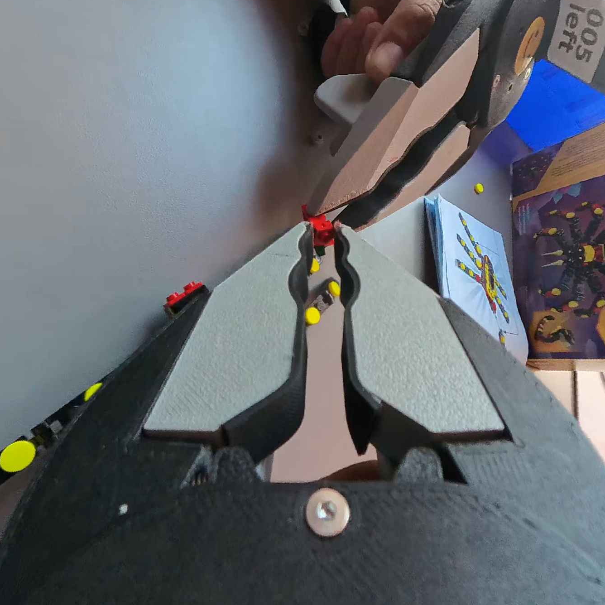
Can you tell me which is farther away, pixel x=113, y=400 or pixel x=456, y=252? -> Pixel x=456, y=252.
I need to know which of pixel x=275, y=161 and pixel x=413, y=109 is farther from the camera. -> Pixel x=275, y=161.
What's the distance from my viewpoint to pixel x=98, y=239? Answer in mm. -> 152 millimetres.
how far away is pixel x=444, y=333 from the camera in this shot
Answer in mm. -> 84 millimetres.
